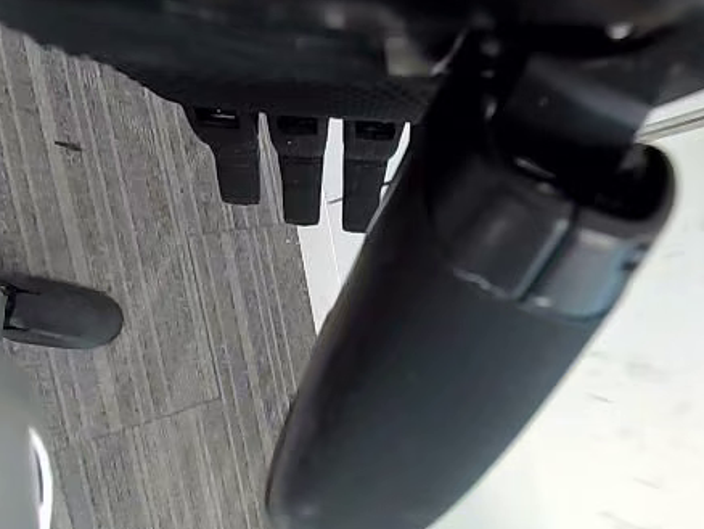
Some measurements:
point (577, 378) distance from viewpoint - 40.9 centimetres
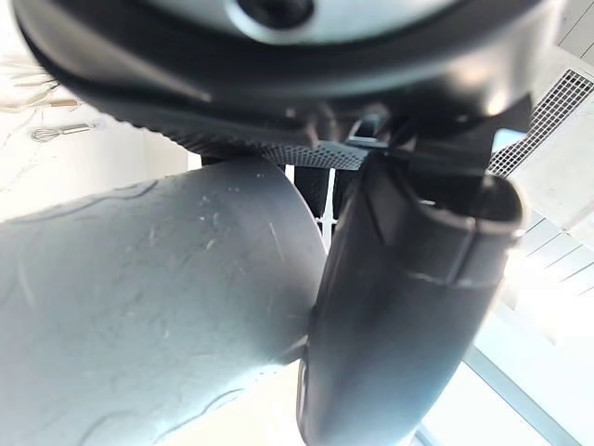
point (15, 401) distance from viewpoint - 6.0 centimetres
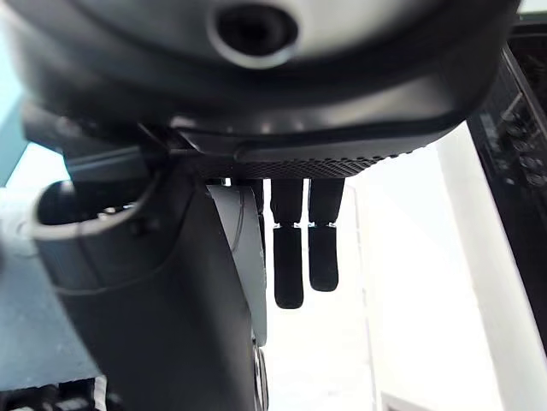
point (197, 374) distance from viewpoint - 6.7 centimetres
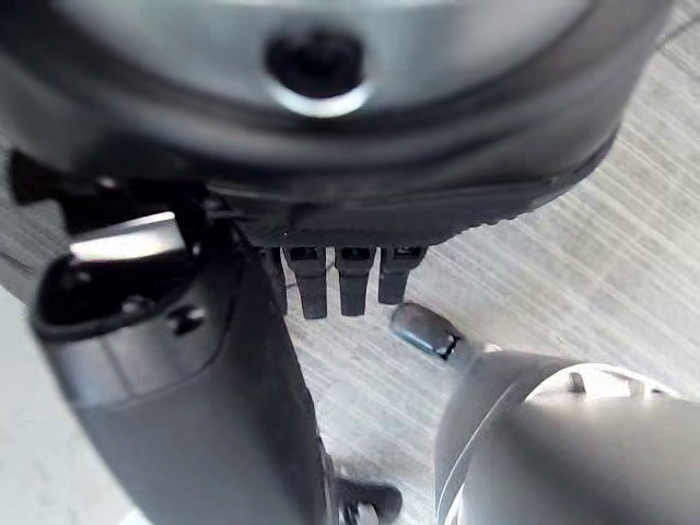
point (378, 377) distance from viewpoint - 61.4 centimetres
